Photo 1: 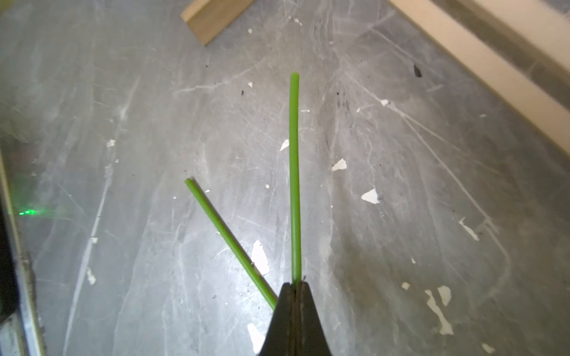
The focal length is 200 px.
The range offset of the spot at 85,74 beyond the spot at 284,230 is 2.7 inches.
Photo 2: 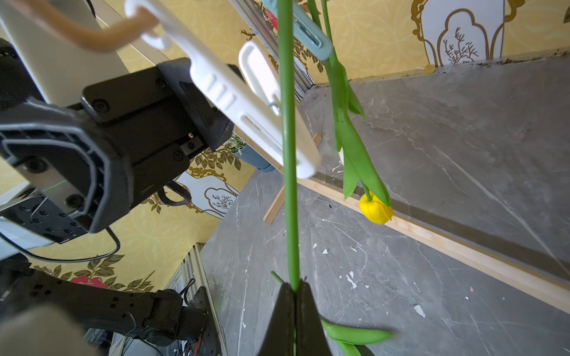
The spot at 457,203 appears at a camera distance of 11.5 inches.
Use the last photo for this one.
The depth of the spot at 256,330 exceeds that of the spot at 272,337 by 13.2 inches.
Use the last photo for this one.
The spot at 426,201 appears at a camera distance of 12.6 inches.
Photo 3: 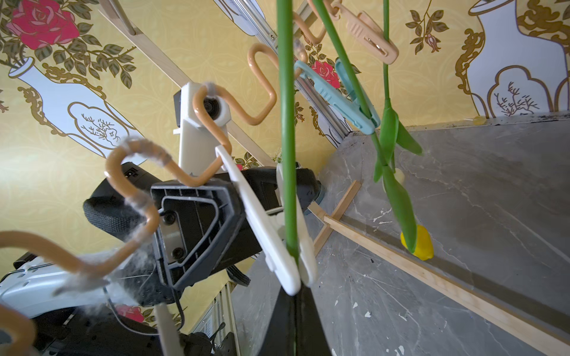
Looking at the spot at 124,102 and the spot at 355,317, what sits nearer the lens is the spot at 355,317.
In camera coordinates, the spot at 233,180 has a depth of 4.0 inches.
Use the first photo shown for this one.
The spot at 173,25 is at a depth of 7.8 inches.
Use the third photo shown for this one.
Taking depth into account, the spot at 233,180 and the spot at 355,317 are 14.7 inches apart.
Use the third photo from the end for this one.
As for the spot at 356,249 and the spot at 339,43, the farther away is the spot at 339,43.
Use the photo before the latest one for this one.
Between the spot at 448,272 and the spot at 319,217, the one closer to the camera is the spot at 448,272.
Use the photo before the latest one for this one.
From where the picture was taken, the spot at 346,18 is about 19.8 inches away.
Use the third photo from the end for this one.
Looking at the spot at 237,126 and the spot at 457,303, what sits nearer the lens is the spot at 457,303.
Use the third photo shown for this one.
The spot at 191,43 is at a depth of 24.7 inches.
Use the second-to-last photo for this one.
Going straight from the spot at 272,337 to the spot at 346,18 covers 24.6 inches.
